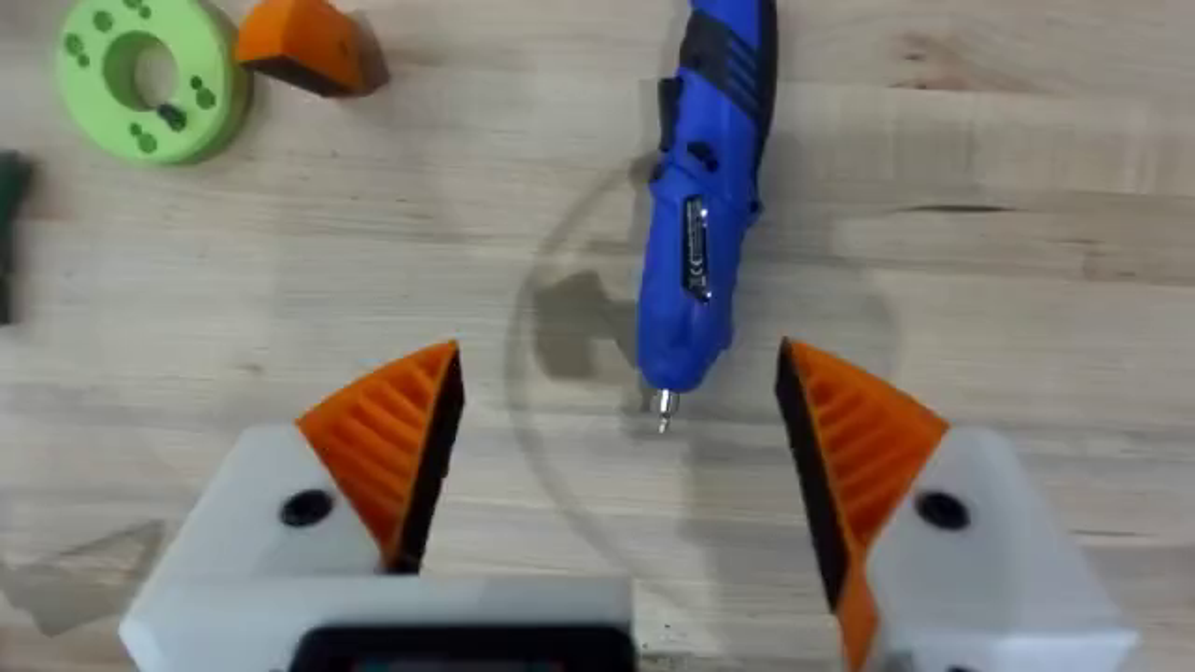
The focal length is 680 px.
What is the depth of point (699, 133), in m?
0.315
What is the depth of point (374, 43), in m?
0.350
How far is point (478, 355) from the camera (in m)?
0.373
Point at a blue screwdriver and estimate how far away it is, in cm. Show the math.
Pixel: (719, 92)
Edges: (654, 210), (755, 219)
Apparent size = sqrt((755 - 654)**2 + (219 - 210)**2) = 101 px
Physical size ~ 4.8 cm
Distance = focal length * physical size / apparent size = 680 * 4.8 / 101 = 32.3 cm
